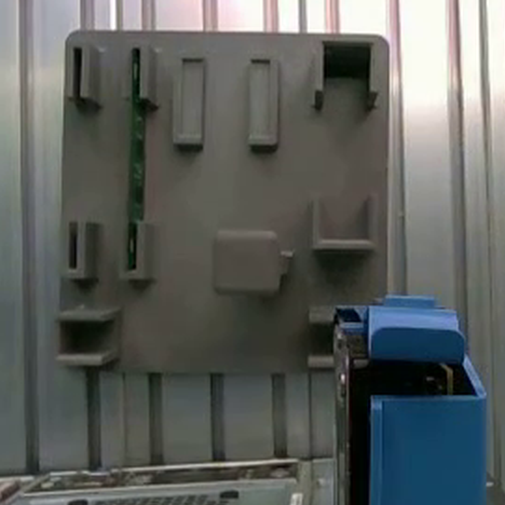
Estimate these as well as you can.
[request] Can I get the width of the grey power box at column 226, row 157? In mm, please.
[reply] 204 millimetres
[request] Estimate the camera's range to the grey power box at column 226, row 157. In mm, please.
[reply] 465 millimetres
